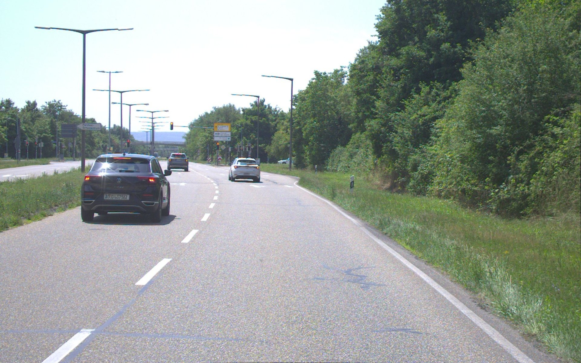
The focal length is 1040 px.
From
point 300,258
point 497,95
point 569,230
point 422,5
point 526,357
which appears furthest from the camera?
point 422,5

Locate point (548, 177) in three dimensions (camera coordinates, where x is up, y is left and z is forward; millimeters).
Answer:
(10, -6622, 26392)

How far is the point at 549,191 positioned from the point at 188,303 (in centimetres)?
1786

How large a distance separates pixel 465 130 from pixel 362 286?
23733mm

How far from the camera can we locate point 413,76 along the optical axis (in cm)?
5115

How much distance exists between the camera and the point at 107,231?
20.5m

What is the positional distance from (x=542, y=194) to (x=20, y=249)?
48.0ft

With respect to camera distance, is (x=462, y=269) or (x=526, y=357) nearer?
(x=526, y=357)

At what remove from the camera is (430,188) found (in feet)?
143

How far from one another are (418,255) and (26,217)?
8845mm

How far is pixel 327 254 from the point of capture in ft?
55.7

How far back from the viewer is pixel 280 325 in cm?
958

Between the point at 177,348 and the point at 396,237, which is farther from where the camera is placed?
the point at 396,237

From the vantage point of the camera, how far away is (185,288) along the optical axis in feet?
40.0

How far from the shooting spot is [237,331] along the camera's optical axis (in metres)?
9.13

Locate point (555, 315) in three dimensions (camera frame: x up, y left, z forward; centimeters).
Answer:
(-122, -239, 927)

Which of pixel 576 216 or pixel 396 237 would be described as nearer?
pixel 396 237

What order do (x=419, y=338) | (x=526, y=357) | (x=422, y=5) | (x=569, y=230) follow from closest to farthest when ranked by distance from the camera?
(x=526, y=357) < (x=419, y=338) < (x=569, y=230) < (x=422, y=5)

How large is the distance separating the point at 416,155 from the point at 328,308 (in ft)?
118

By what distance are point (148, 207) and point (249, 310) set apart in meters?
12.1

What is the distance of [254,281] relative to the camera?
42.4 feet

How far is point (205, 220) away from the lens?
24.5m

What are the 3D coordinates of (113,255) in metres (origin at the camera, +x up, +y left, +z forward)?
(-1.18, 2.67, 15.80)
